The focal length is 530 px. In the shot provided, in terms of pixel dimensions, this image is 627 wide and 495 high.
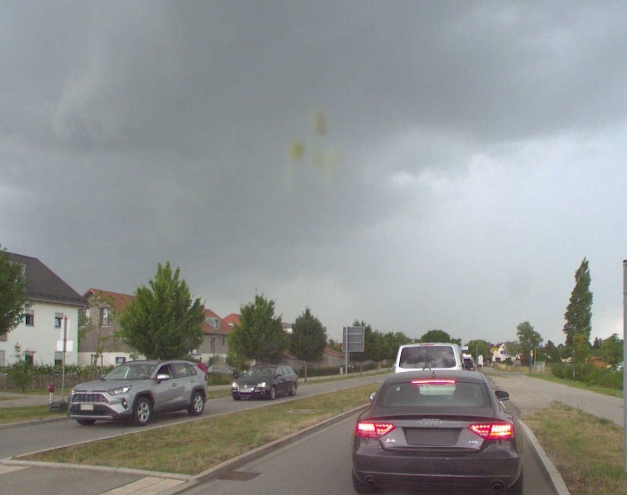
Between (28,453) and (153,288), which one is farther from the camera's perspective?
(153,288)

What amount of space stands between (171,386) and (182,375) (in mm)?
1589

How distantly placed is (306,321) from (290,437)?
41.3 metres

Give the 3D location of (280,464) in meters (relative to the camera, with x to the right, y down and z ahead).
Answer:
(-0.51, 3.20, 7.50)

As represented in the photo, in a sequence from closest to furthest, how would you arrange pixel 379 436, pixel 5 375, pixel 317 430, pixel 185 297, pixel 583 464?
pixel 379 436
pixel 583 464
pixel 317 430
pixel 185 297
pixel 5 375

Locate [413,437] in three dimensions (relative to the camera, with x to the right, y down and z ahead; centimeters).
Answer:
(98, 183, 496)

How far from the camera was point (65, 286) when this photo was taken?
42589 millimetres

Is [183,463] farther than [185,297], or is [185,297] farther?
[185,297]

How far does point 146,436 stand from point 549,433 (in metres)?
7.71

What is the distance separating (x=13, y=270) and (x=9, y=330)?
196cm

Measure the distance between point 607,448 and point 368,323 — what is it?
215 ft

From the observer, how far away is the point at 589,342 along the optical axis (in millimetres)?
57119

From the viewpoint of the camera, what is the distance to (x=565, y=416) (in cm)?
1301

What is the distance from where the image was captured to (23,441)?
999 centimetres

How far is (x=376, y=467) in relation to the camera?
16.4 ft

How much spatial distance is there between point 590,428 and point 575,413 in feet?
13.4

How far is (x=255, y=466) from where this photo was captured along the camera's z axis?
737 cm

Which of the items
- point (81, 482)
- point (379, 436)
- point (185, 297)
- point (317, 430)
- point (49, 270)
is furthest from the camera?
point (49, 270)

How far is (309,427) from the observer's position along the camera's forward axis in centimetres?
1096

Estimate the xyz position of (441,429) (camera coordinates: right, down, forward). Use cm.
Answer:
(124, 173, 492)

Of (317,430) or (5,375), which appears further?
(5,375)

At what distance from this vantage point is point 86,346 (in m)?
60.2

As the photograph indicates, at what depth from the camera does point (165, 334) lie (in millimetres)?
25993
